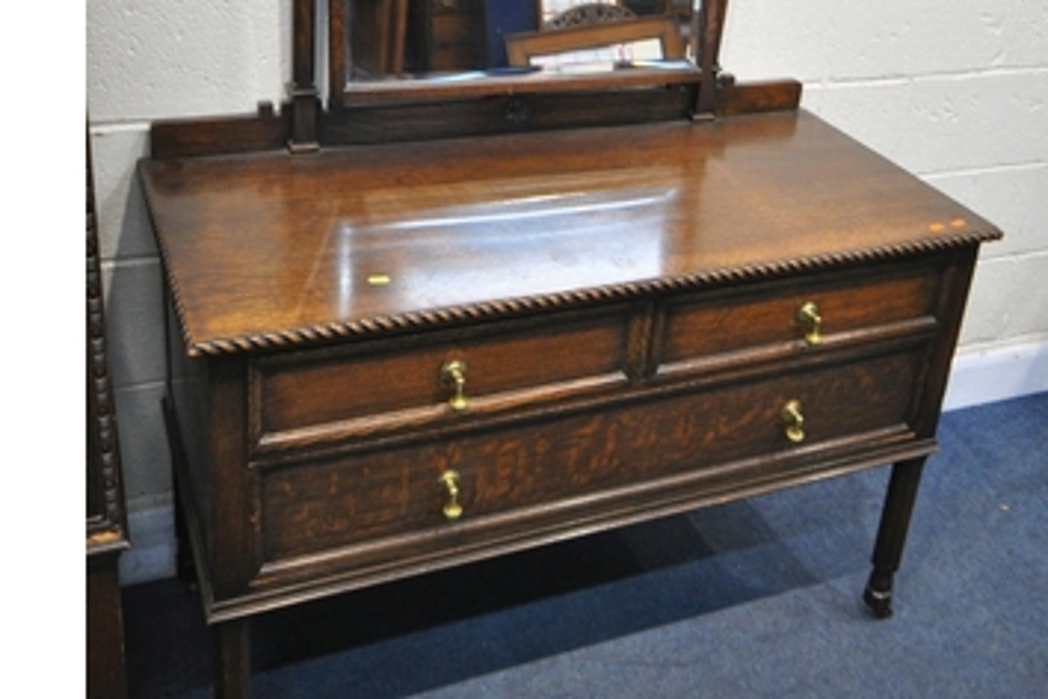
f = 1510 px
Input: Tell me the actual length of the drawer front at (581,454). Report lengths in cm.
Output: 81.9 cm
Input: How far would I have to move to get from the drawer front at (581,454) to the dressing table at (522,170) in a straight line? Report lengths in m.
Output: 0.381 m
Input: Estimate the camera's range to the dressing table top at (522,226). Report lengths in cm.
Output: 183.5 cm
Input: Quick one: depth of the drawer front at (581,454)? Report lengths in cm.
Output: 185.0 cm
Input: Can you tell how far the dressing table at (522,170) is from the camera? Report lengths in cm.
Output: 199.0 cm
